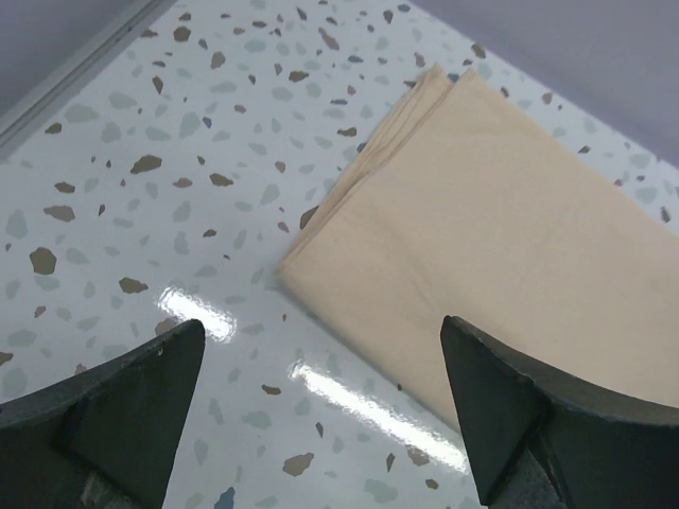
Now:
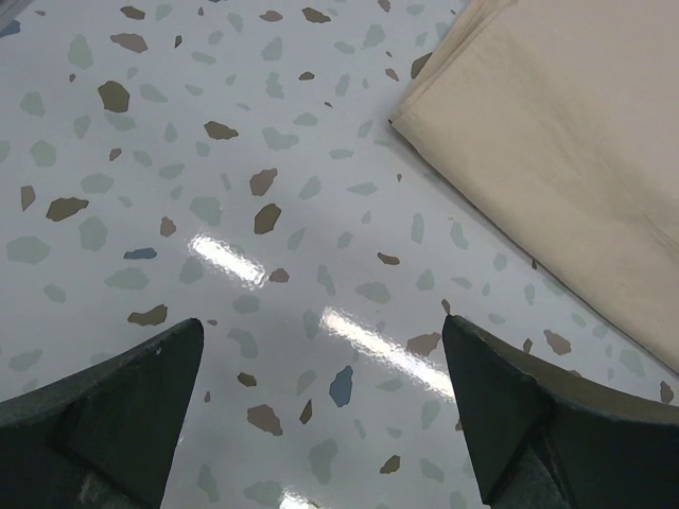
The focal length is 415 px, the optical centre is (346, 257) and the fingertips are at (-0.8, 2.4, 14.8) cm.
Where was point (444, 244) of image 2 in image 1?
[321, 374]
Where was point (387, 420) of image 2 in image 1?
out of view
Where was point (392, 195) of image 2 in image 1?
[277, 333]
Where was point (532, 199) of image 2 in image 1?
[395, 334]
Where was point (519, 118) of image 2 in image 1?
[381, 268]
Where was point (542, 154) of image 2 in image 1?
[402, 297]
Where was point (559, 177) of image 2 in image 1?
[417, 315]
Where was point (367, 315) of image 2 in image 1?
[250, 440]
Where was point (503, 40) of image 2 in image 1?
[367, 205]
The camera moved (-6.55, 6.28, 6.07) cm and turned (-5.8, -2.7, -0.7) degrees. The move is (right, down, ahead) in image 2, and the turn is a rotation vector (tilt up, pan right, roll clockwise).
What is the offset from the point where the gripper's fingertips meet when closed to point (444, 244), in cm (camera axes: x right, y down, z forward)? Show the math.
Same point in image 1: (321, 374)
Lens distortion: small
With the camera's turn undone = (321, 374) rotated by (5.8, 2.7, 0.7) degrees = (340, 329)
Parallax in x = 340 - 444 = -104 px
Pixels from centre = 340 - 346 = -6 px
Depth = (focal length × move right - pixels from centre × move ahead) / parallax = (415 × (-6.55) - (-6) × 6.07) / (-104) = (-2718.25 - (-36.42)) / (-104) = -2681.83 / (-104) = 25.8 cm
Right of the camera = (x - centre x) × depth / focal length = (444 - 346) × 25.8 / 415 = 6.1 cm
Down from the camera = (y - centre y) × depth / focal length = (244 - 257) × 25.8 / 415 = -0.8 cm
Offset = (right, down, depth) - fingertips = (6.1, -0.8, 25.8) - (-0.8, 2.4, 14.8) = (6.9, -3.2, 11.0) cm
Would closing now pinch that exact spot? no
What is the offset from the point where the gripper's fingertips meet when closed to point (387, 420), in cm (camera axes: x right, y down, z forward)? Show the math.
Same point in image 1: out of view, so can't triangulate
Depth by eye ≈ 22.5 cm
Right of the camera = (x - centre x) × depth / focal length = (387 - 346) × 22.5 / 415 = 2.2 cm
Down from the camera = (y - centre y) × depth / focal length = (420 - 257) × 22.5 / 415 = 8.8 cm
Offset = (right, down, depth) - fingertips = (2.2, 8.8, 22.5) - (-0.8, 2.4, 14.8) = (3.0, 6.4, 7.7) cm
Would closing now pinch that exact spot? no
